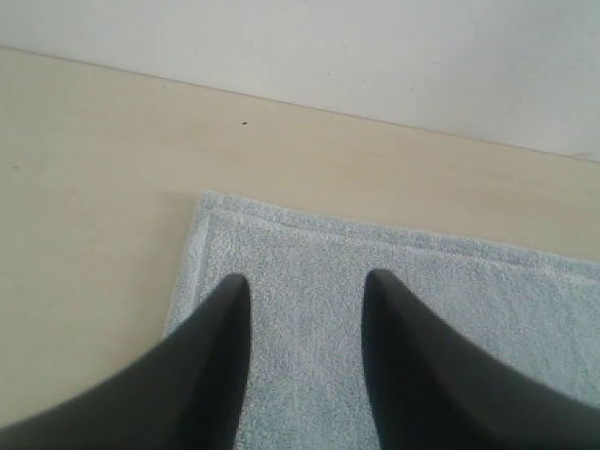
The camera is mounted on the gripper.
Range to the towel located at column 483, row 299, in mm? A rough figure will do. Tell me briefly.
Roughly 433 millimetres.
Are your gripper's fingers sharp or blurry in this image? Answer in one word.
Blurry
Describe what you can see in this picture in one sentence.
Two dark gripper fingers reach over a light grey-blue cloth spread on a pale wooden-looking surface, with a plain white wall behind it.
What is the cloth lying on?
The cloth is lying on a pale tan tabletop-like surface.
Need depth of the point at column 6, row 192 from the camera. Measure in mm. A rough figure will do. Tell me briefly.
Its depth is about 424 millimetres.
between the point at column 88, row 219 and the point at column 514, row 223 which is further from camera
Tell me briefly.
The point at column 514, row 223 is further away.
